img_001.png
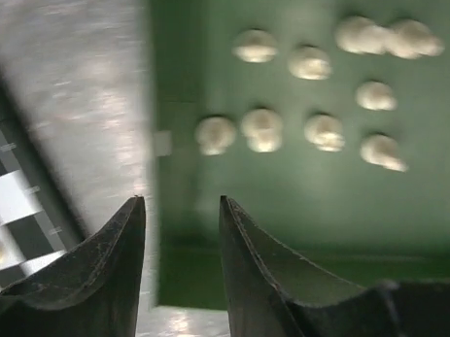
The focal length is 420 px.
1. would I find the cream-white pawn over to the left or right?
right
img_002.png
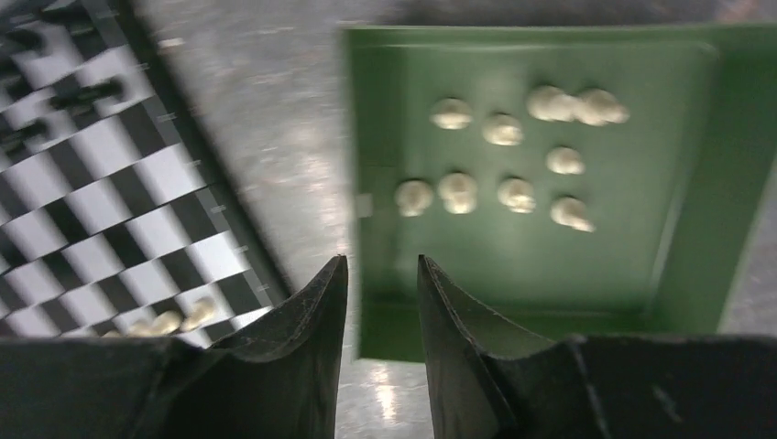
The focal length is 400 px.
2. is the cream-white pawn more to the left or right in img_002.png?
right
